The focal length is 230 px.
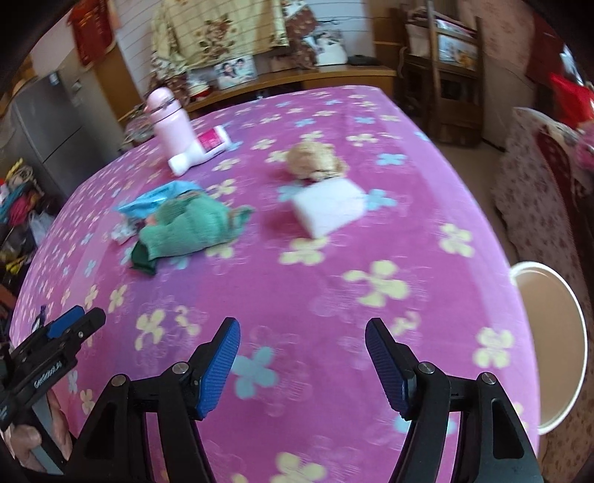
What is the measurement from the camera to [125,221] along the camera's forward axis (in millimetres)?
260

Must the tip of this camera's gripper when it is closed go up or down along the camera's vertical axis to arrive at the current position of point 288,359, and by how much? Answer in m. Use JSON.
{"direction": "down", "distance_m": 0.032}

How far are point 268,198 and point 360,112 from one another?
30.6 cm

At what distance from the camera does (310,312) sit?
17.2 centimetres

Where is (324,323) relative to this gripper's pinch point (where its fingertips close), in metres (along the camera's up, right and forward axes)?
(-0.008, 0.018, 0.035)

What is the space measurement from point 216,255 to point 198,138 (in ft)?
0.82

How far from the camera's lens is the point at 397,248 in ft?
0.62

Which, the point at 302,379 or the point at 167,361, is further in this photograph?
the point at 167,361

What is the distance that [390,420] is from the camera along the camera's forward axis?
11.6 centimetres

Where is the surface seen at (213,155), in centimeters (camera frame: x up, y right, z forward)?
(19.0, -15.1, 35.2)

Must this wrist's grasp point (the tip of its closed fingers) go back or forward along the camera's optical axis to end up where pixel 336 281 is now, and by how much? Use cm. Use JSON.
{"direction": "forward", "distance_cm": 5.3}

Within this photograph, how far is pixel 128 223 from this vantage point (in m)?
0.26

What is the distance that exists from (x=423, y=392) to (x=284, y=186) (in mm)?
254

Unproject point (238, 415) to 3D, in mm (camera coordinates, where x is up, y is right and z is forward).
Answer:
(-109, -44, 135)

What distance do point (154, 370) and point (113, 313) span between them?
114 mm

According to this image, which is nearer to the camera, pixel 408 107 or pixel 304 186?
pixel 304 186

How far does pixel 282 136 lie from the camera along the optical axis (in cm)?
35.5

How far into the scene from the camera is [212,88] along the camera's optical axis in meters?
1.12

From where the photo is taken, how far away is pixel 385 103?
40.1 centimetres

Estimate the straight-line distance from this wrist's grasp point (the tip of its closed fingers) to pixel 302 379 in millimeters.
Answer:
46

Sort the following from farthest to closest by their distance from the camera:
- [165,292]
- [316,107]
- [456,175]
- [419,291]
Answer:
1. [316,107]
2. [456,175]
3. [165,292]
4. [419,291]

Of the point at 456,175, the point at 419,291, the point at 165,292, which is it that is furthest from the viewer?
the point at 456,175

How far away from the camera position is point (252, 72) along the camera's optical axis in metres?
1.06

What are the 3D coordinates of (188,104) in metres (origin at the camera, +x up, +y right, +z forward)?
(1.008, -0.700, 1.066)

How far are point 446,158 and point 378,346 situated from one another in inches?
50.12

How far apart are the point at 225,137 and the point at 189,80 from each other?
1.32 metres

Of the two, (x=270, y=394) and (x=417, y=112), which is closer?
(x=270, y=394)
